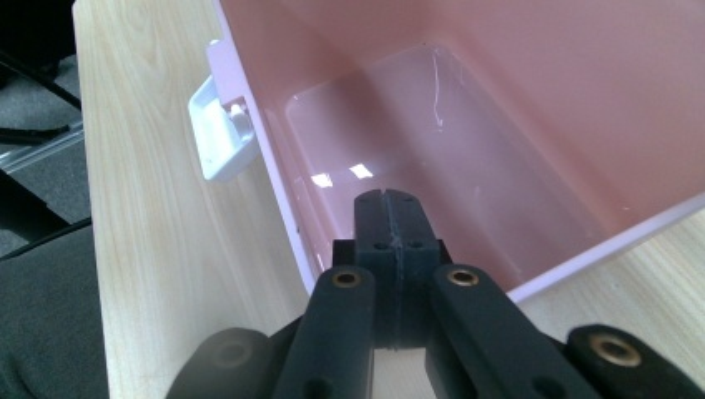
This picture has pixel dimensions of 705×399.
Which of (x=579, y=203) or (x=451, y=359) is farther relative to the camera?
(x=579, y=203)

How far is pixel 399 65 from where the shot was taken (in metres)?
0.286

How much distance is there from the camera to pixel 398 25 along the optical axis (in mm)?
272

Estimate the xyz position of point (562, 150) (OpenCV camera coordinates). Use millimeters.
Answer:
(132, -30, 225)

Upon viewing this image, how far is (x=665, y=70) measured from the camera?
159 mm

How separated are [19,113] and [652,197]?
5.686 feet

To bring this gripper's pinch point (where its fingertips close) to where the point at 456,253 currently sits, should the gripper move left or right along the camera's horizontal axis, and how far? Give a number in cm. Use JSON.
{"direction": "right", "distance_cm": 5.3}

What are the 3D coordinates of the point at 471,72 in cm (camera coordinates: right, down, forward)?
(9.0, -9.6, 27.2)

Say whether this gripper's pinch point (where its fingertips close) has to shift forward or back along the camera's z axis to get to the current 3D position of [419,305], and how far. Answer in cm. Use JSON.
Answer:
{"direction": "back", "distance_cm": 3.1}

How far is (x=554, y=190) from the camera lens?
22.4 cm

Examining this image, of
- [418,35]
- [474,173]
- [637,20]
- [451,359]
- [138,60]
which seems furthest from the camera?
[138,60]

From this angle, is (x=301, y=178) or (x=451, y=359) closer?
(x=451, y=359)

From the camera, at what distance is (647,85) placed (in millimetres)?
169

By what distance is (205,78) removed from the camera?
0.314 metres

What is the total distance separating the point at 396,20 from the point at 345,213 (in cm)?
15.1

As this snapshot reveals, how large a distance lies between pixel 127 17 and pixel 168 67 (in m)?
0.106

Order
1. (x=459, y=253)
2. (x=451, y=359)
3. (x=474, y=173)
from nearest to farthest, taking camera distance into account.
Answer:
(x=451, y=359), (x=459, y=253), (x=474, y=173)

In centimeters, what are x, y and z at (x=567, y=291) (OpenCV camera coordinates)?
(11.9, 5.1, 19.8)

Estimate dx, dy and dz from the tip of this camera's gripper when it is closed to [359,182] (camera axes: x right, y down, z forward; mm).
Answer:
(-3, -18, 131)

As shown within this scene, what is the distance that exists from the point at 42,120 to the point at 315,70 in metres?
1.421

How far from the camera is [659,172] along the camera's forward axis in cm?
17.7

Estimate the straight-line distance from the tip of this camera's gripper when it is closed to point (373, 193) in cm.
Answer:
1.1

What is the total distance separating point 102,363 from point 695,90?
423 millimetres

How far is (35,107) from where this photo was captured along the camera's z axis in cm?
127.0

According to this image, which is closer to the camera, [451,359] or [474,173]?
[451,359]

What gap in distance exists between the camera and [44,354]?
0.965 feet

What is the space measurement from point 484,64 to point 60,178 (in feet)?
4.385
